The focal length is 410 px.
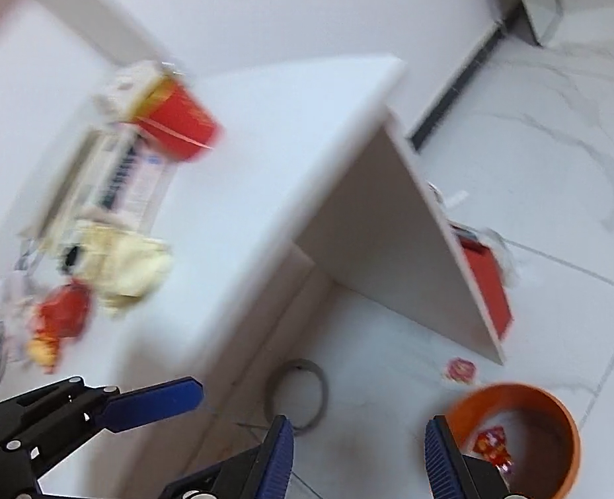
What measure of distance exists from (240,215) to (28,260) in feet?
1.426

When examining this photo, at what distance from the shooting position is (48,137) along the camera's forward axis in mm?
610

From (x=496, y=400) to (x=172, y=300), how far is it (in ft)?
2.043

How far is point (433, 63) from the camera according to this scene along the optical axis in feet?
4.014

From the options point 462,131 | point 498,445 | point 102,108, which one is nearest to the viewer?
point 102,108

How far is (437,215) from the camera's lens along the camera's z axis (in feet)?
1.410

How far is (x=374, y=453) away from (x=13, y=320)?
77.8cm

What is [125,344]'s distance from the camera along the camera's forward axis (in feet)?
0.924

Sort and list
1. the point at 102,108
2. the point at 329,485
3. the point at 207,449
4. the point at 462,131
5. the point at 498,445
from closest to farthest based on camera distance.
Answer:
the point at 102,108 → the point at 498,445 → the point at 329,485 → the point at 207,449 → the point at 462,131

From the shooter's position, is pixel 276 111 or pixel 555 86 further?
pixel 555 86

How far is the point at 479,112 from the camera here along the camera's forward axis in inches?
48.88

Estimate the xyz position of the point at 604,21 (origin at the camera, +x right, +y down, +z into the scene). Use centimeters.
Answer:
(118.2, -106.3, 118.5)

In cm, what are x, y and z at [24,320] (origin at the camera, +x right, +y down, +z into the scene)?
(-32.4, 6.1, 37.8)

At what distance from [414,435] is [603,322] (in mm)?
497

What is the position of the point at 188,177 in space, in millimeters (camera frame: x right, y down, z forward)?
(-111, -70, 370)

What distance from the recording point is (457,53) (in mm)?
1279

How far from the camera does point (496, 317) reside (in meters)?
0.753

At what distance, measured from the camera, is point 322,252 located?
37.04 inches

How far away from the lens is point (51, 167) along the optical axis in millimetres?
624

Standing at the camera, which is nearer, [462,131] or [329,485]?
[329,485]

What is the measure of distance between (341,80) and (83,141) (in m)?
0.426

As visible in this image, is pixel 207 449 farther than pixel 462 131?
No

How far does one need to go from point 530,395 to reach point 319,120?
577 millimetres
